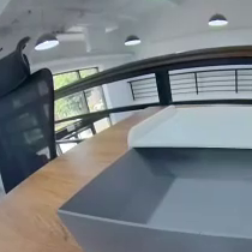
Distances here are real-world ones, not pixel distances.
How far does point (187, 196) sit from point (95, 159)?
284 mm

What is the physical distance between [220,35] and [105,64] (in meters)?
3.76

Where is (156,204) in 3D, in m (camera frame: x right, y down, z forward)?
(0.027, 0.081, 0.182)

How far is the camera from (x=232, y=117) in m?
0.22

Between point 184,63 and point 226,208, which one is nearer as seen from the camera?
point 226,208

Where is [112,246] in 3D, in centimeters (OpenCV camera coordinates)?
(-1.8, 8.8, 12.8)

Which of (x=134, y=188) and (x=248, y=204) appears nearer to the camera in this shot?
(x=248, y=204)

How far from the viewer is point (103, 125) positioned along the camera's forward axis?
6730mm

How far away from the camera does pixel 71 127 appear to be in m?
6.33

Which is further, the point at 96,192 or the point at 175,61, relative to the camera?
the point at 175,61

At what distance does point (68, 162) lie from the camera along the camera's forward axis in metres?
0.47

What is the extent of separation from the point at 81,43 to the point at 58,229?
231.03 inches

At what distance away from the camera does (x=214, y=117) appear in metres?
0.23

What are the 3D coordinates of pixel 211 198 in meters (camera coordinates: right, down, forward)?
(0.084, 0.074, 0.164)

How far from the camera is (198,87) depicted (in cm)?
610.1

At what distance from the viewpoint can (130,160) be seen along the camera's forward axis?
20.6cm

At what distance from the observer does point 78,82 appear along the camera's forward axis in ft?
4.52

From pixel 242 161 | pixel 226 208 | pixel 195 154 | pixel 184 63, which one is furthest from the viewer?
pixel 184 63

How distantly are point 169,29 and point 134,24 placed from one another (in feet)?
3.65

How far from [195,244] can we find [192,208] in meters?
0.08

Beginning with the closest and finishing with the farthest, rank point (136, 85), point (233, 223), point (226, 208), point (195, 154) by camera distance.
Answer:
point (233, 223) < point (226, 208) < point (195, 154) < point (136, 85)

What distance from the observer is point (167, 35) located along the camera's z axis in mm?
6152

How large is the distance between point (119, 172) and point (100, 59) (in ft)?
21.82
